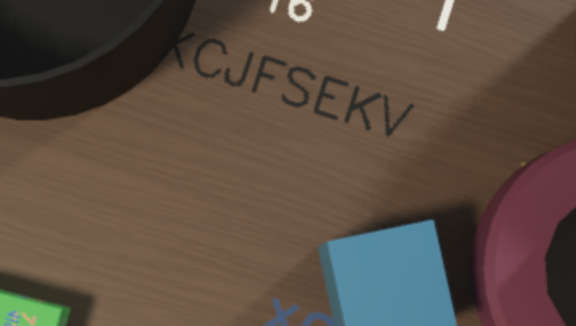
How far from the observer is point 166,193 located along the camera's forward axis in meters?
0.505

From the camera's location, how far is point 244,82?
0.514m

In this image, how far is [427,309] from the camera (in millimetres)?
458

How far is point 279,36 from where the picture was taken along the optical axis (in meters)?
0.518

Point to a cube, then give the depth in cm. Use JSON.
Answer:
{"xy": [387, 285], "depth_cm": 45.8}

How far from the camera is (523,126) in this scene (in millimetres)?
520
